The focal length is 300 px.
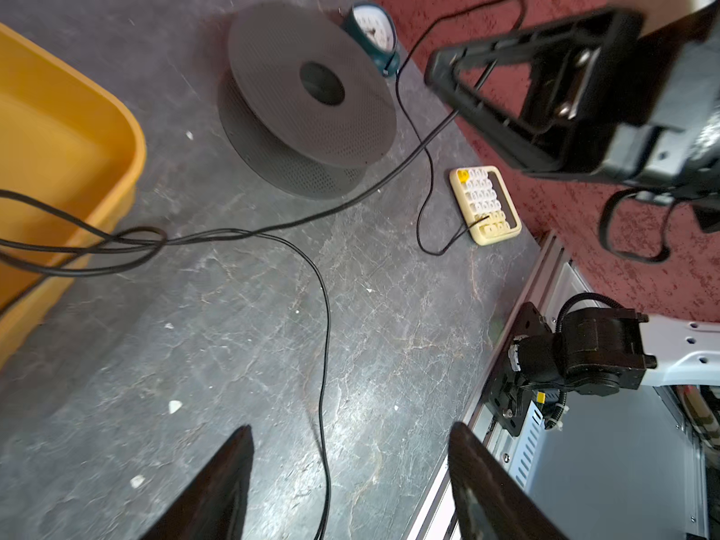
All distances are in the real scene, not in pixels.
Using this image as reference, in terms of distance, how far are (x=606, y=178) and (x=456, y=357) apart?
0.309m

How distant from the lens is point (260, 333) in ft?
0.940

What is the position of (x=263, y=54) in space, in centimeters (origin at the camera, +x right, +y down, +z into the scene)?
(-9.7, -20.2, 30.1)

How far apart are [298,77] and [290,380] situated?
28.9 cm

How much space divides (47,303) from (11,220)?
7.4 cm

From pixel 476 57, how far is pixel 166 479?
324 mm

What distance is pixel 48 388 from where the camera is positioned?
0.203 metres

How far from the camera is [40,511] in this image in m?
0.186

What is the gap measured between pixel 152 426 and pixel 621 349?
45.2 cm

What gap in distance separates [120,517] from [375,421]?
0.215m

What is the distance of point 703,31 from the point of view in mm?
114

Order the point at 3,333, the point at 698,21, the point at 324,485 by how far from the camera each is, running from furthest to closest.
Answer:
the point at 324,485
the point at 3,333
the point at 698,21

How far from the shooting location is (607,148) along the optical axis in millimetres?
129

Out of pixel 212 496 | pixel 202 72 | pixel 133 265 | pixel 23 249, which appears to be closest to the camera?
pixel 212 496

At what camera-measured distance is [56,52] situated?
264 mm

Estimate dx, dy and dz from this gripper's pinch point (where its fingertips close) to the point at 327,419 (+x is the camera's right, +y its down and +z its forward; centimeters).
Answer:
(-2.8, 8.6, 20.2)

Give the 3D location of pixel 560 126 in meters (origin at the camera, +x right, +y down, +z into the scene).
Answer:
(0.096, -0.065, 0.149)

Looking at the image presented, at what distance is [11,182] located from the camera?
219 millimetres

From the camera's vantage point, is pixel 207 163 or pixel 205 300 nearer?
pixel 205 300

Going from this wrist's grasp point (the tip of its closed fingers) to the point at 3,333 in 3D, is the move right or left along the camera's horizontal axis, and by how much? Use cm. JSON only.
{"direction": "left", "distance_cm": 18.5}

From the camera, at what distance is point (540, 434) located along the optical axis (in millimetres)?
445

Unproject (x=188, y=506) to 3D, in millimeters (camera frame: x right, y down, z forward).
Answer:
(-37, 47, 64)

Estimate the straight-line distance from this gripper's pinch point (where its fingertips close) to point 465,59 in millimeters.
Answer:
169

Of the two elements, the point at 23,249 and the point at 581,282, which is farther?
the point at 581,282

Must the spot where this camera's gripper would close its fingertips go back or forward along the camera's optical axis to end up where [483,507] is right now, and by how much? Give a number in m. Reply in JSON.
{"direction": "back", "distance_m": 0.022}

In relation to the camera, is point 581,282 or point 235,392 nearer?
point 235,392

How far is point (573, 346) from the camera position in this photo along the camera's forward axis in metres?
0.358
